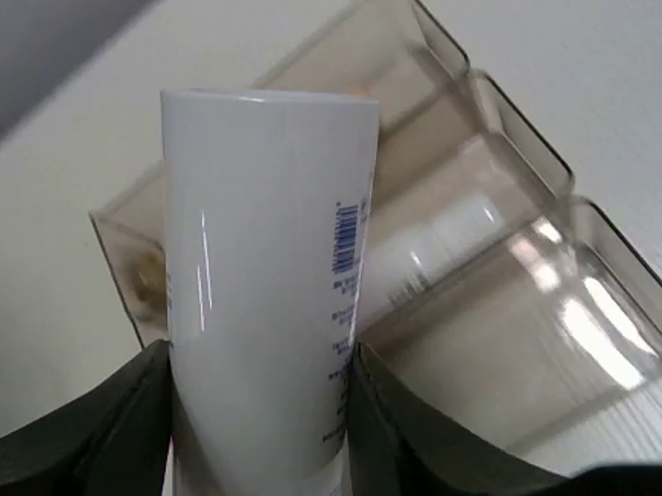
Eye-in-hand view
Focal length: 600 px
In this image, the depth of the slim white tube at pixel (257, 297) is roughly 4 inches.
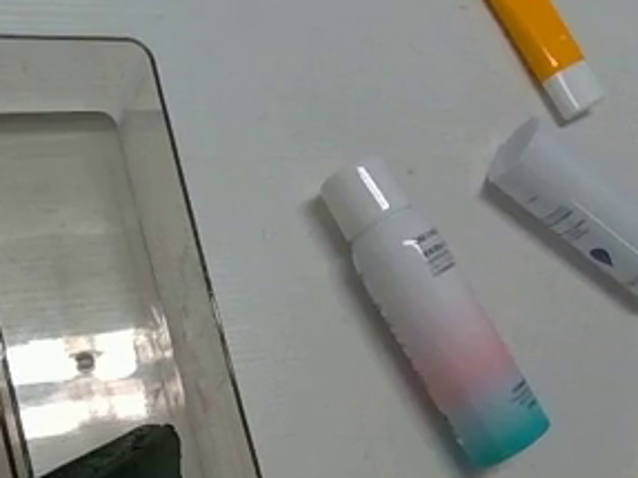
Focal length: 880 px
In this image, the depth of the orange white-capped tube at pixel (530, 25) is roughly 21 inches.
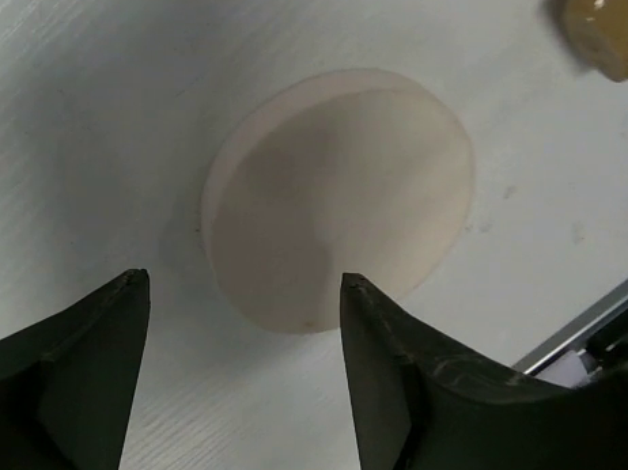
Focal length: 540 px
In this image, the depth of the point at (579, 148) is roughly 8 inches.
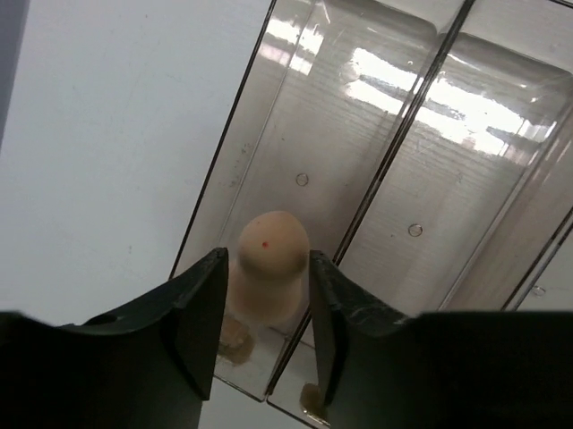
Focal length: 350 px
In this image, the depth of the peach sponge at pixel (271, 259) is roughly 6 inches.
